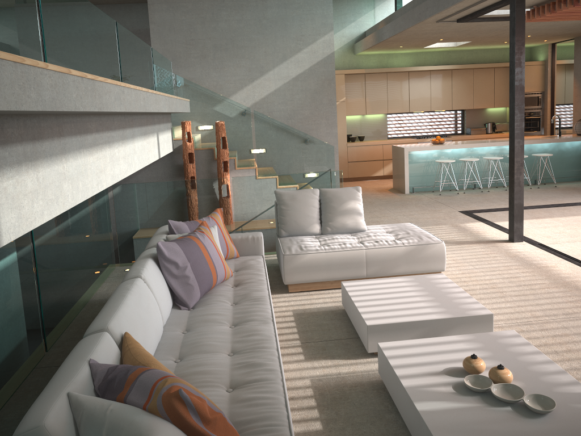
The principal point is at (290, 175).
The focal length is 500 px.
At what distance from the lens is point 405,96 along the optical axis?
11819 mm

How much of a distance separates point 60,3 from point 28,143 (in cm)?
89

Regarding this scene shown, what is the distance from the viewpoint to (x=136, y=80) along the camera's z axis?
486 cm

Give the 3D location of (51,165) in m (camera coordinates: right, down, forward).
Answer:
(-1.34, -0.06, 2.80)

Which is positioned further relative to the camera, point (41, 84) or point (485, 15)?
point (485, 15)

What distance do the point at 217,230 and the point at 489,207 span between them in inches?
213

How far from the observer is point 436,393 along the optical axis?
257 centimetres

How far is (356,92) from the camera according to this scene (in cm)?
1169

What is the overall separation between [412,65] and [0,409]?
11029mm

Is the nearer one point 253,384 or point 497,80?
point 253,384

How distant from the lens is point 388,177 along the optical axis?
11854 millimetres

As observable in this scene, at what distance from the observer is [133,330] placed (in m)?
2.58

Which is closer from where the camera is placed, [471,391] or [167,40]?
[471,391]

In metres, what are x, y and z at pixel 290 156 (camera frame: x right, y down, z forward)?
(0.00, -0.31, 8.10)

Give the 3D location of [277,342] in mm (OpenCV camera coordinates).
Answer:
(-78, 966, 2917)

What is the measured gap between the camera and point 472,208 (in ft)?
26.7

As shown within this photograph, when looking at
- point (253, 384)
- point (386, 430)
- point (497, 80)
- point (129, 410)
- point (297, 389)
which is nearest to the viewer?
point (129, 410)

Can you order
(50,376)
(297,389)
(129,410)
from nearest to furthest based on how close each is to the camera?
(129,410), (297,389), (50,376)

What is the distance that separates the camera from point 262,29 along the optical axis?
9.11m

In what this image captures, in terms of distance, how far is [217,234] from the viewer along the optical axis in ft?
14.1

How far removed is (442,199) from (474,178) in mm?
1184

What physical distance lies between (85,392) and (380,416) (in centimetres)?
166

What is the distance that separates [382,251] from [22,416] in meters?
3.12
